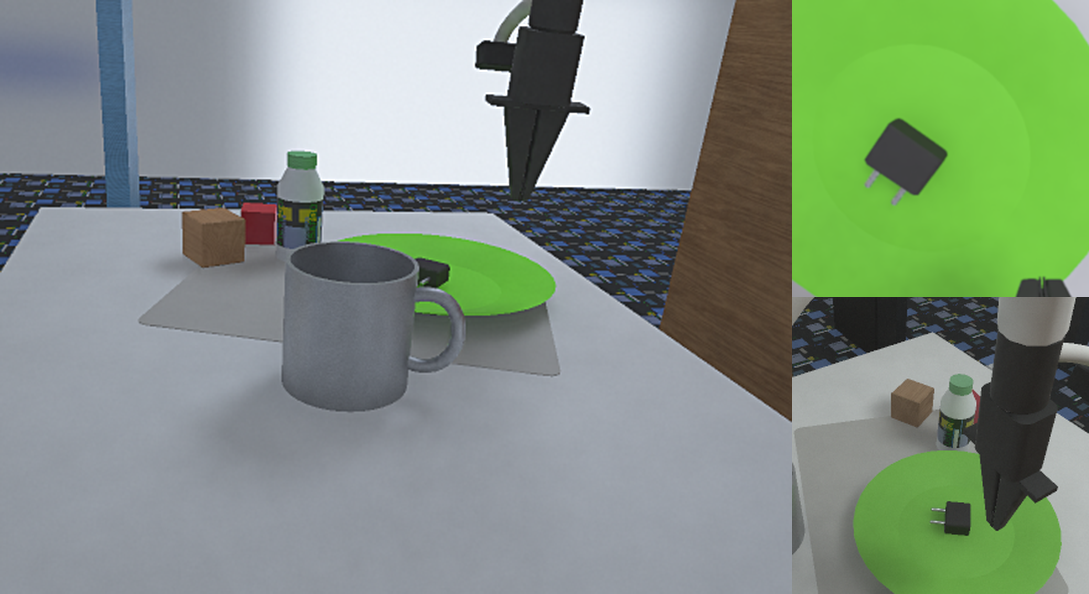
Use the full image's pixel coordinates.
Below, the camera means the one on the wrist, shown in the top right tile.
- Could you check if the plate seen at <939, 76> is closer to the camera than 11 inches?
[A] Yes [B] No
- [A]
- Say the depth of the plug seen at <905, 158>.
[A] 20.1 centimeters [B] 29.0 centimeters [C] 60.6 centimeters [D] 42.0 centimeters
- [A]
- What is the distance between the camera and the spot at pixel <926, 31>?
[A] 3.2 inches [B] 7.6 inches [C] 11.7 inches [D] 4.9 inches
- [B]
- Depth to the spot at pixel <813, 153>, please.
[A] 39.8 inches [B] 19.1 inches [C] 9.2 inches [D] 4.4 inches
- [C]
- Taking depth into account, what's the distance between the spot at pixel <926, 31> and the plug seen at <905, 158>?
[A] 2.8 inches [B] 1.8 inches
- [A]
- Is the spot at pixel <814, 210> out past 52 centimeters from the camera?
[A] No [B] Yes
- [A]
